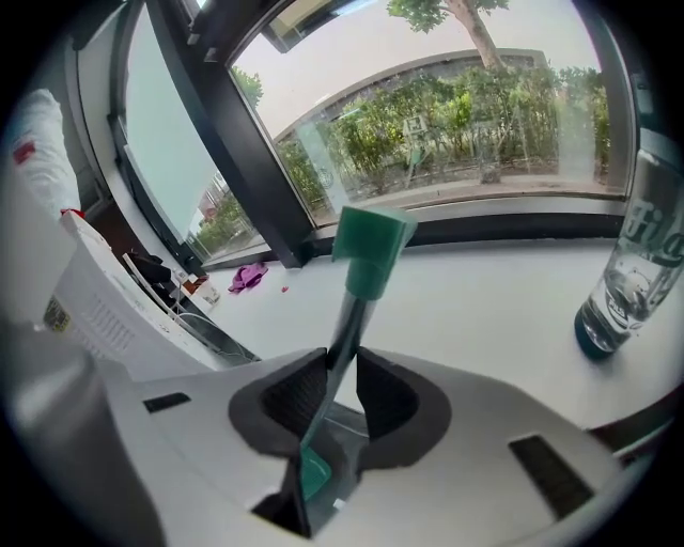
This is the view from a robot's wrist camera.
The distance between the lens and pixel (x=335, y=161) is 13.3 in.
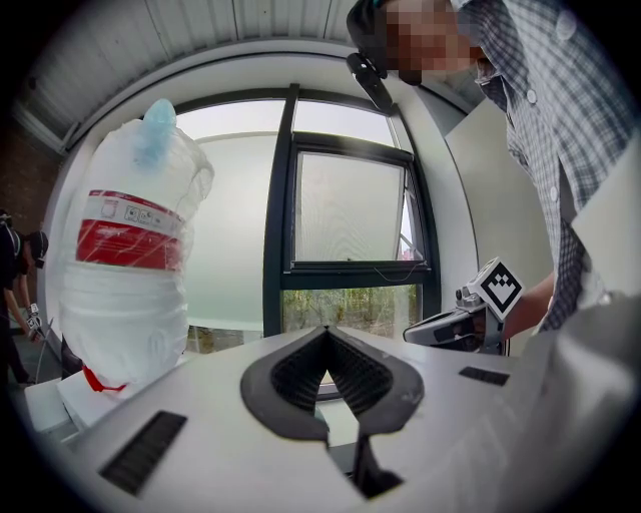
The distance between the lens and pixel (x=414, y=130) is 33.4 in.
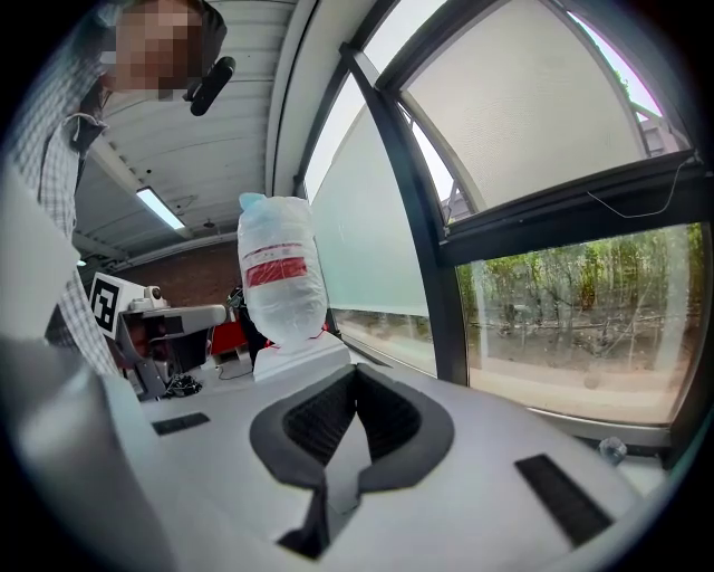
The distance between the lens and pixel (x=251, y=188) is 87.8 in.
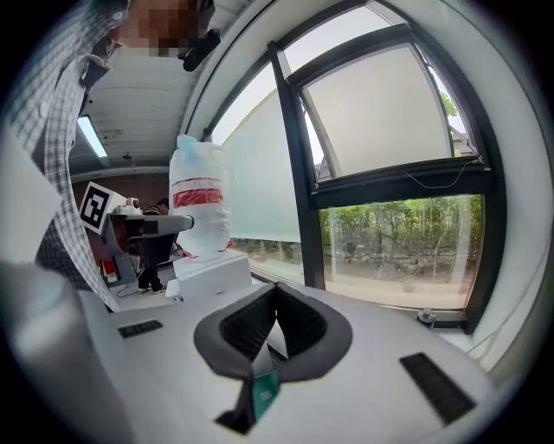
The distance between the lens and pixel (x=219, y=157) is 18.6 in.
